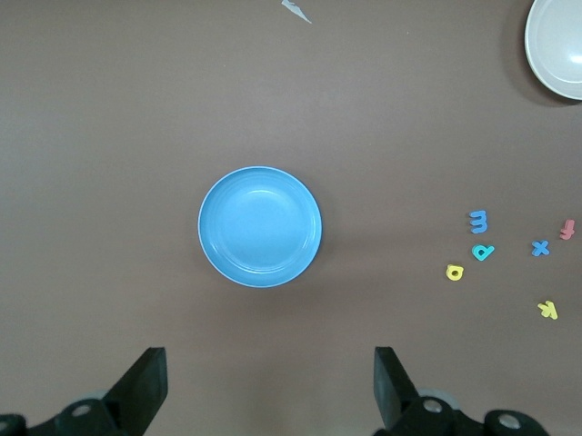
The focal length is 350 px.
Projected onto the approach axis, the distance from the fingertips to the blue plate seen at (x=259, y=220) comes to 42 cm.
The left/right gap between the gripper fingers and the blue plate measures 5 cm left.
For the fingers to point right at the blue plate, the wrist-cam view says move up.
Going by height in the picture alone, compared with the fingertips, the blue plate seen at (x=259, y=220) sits higher.
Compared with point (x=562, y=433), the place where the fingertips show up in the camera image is higher.
